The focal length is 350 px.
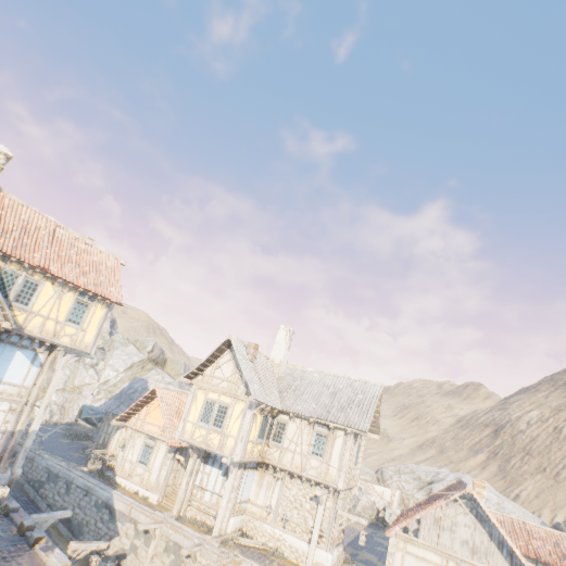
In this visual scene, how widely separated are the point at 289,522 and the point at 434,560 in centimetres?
701

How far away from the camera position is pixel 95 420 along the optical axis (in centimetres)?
2709

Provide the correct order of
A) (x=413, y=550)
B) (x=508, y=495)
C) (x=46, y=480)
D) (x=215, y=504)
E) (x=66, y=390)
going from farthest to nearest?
(x=508, y=495)
(x=66, y=390)
(x=46, y=480)
(x=215, y=504)
(x=413, y=550)

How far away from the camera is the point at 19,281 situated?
50.4 feet

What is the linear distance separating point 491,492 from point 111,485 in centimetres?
3753

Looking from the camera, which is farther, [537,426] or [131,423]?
[537,426]

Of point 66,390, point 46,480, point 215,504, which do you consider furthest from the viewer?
point 66,390

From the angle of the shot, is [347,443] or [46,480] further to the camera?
[46,480]

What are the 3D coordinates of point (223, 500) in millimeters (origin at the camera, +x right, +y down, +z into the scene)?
(-3094, 11244, 16894)

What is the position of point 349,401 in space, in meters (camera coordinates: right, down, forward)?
(3.76, 6.93, 19.60)

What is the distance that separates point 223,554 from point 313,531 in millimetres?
4651

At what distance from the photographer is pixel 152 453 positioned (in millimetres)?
20479

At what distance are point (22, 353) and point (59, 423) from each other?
23.0 metres

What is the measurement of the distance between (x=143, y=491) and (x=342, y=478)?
11805mm

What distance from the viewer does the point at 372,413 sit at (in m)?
18.6

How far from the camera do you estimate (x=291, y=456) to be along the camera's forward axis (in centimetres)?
1857

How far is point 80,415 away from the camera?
27712 mm

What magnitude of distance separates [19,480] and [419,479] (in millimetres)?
35074

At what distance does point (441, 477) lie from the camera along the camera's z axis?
36.0m

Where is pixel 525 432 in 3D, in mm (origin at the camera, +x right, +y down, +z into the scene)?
(45145, 28488, 64544)

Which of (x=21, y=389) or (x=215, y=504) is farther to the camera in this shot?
(x=215, y=504)

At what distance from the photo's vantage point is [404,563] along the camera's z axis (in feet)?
49.6

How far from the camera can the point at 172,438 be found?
19552 millimetres
